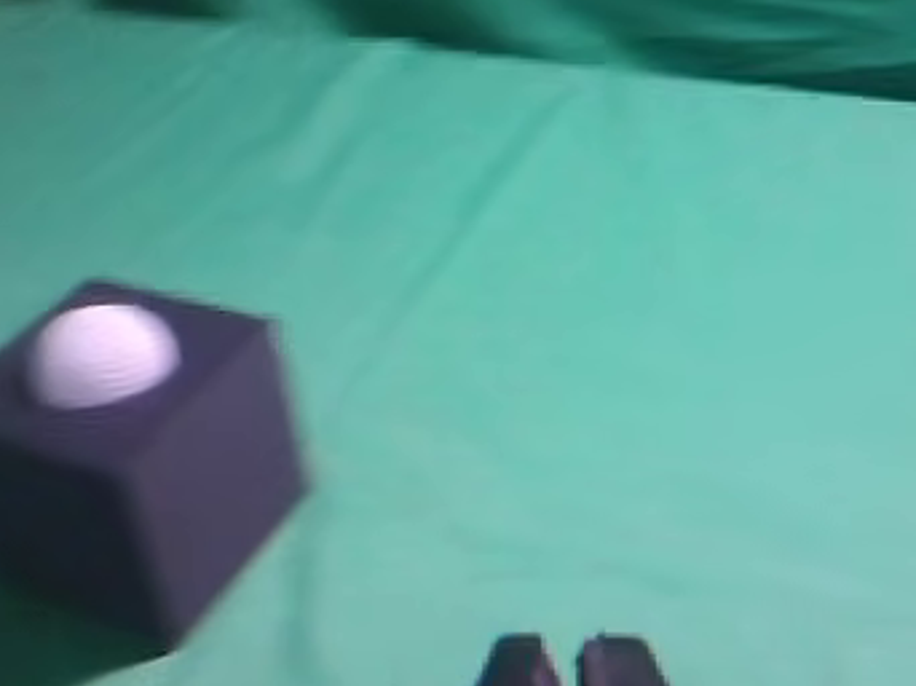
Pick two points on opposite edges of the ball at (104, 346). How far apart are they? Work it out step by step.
Physical size: about 3.3 cm
Edges: (104, 306), (104, 405)
Size in the image = 405 - 306 = 99 px
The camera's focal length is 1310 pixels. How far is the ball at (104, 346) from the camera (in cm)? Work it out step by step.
Depth = focal length * physical size / size in the image = 1310 * 3.3 / 99 = 43.7 cm
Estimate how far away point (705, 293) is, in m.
0.59
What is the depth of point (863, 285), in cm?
58.3
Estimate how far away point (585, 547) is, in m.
0.47
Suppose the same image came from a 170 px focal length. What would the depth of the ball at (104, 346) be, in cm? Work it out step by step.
Depth = focal length * physical size / size in the image = 170 * 3.3 / 99 = 5.7 cm
